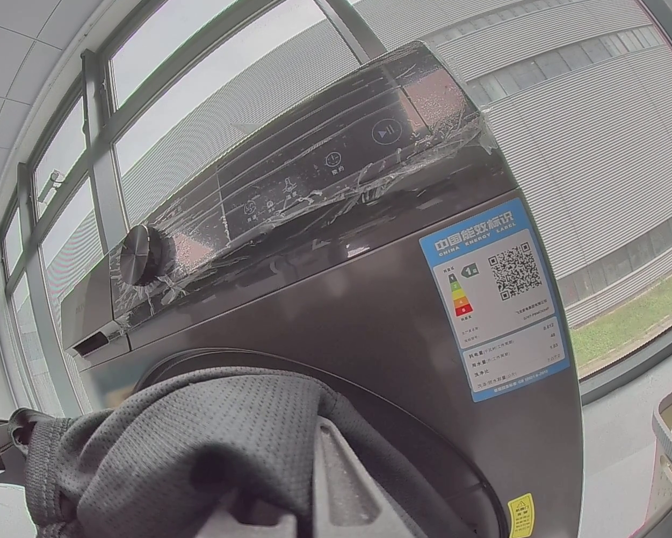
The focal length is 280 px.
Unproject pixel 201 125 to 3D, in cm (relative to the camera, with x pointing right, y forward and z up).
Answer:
(-59.4, 108.8, 65.9)

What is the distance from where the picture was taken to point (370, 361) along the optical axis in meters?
0.180

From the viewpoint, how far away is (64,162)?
1345mm

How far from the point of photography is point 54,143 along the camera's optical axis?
1398 millimetres

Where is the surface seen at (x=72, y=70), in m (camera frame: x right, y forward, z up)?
(-1.840, 1.183, 1.465)

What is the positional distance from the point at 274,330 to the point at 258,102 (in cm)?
113.0

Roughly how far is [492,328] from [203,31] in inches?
64.92

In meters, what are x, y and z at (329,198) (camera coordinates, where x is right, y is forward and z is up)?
(-0.004, 0.169, 0.044)

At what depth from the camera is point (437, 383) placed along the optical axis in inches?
6.63

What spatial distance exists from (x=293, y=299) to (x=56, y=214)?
241.1 cm

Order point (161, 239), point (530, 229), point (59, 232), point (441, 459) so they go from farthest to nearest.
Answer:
point (59, 232)
point (161, 239)
point (441, 459)
point (530, 229)

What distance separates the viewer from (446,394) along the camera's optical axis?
0.549 feet

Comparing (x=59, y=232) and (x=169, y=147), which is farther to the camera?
(x=59, y=232)

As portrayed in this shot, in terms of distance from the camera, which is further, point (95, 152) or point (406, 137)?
point (95, 152)

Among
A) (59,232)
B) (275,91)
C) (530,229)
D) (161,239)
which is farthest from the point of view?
(59,232)

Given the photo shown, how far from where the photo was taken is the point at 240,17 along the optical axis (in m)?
0.967

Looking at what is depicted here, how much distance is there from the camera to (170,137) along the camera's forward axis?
113.6 centimetres

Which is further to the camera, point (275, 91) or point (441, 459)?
point (275, 91)

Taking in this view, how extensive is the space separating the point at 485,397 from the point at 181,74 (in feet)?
5.457

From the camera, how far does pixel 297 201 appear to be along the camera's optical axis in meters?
0.177

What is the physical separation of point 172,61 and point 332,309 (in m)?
1.649

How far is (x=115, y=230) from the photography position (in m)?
1.175

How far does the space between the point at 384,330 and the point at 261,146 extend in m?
0.157
